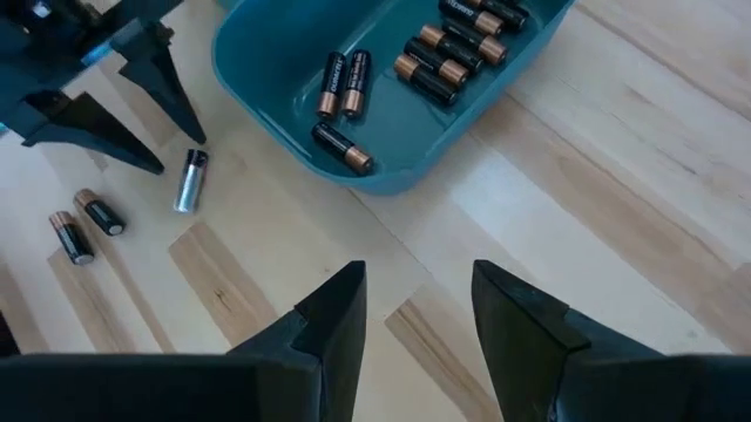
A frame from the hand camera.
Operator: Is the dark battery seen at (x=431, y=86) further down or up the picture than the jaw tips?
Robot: Up.
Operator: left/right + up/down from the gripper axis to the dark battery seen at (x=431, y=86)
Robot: Right 0.023 m; up 0.048 m.
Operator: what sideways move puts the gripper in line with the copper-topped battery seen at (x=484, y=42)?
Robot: Right 0.058 m.
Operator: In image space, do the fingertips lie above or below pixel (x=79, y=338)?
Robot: Above.
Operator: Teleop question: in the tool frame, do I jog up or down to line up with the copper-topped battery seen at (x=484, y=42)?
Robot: Up.
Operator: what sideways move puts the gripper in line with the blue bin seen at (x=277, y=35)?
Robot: Left 0.078 m.
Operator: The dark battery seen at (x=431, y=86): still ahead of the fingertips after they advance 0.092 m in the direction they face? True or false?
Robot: True.
